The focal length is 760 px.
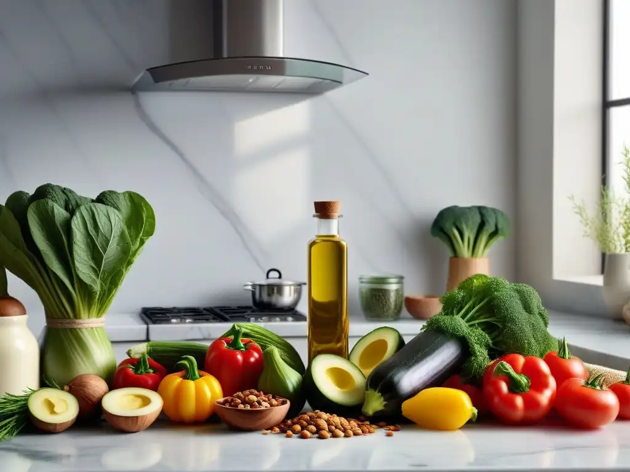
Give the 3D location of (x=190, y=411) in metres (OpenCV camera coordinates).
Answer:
(-0.19, 0.27, 1.19)

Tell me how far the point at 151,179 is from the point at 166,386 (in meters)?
2.09

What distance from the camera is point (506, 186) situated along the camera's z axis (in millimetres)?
3604

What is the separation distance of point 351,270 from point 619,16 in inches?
63.4

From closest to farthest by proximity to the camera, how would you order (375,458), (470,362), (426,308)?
(375,458), (470,362), (426,308)

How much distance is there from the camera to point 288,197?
3.32 m

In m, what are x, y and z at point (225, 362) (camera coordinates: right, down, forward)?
(-0.15, 0.21, 1.25)

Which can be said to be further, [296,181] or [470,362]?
[296,181]

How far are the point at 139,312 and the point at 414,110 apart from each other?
59.7 inches

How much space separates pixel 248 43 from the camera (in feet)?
9.84

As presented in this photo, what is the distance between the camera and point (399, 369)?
1204 millimetres

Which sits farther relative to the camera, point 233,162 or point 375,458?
point 233,162

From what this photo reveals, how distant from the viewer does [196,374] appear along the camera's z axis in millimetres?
1200

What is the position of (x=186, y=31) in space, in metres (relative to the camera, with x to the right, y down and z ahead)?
(-0.54, -0.85, 3.17)

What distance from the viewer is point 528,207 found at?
3.56 meters

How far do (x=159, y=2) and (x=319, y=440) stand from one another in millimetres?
2483

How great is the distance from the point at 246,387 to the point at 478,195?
2.52 meters

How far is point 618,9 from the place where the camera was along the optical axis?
331cm

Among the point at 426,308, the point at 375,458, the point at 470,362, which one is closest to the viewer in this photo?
the point at 375,458

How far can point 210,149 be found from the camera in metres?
3.23

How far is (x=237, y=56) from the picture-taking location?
275 cm

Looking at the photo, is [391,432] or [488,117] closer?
[391,432]

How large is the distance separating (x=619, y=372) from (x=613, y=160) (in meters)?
2.16
